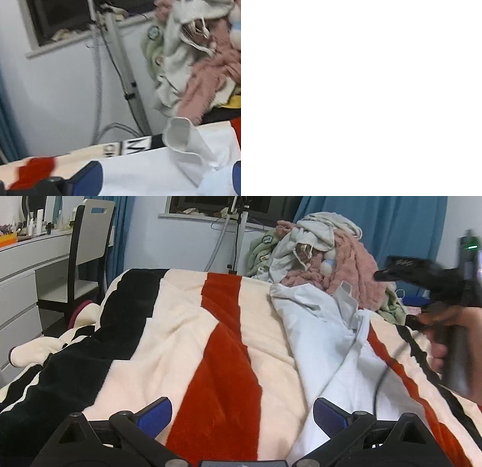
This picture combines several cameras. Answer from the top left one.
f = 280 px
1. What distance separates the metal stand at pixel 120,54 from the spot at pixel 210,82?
0.47 metres.
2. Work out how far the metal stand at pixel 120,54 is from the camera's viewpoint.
1.30 metres.
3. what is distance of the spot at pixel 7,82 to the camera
1.81 metres.
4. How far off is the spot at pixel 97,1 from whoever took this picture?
1.29 metres.
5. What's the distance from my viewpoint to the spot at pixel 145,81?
1.50 metres.
